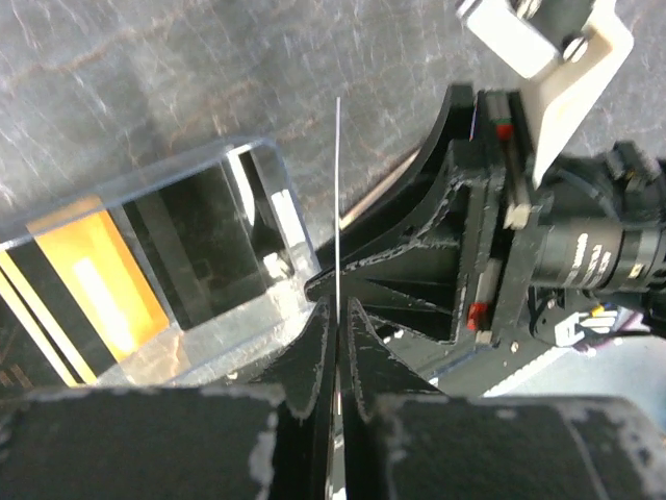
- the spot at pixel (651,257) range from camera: 168 millimeters
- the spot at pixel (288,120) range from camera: 281 millimeters
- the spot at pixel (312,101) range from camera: 285 millimeters
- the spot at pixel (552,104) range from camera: 137 millimeters
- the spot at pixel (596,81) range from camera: 131 millimeters
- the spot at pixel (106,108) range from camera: 236 millimeters
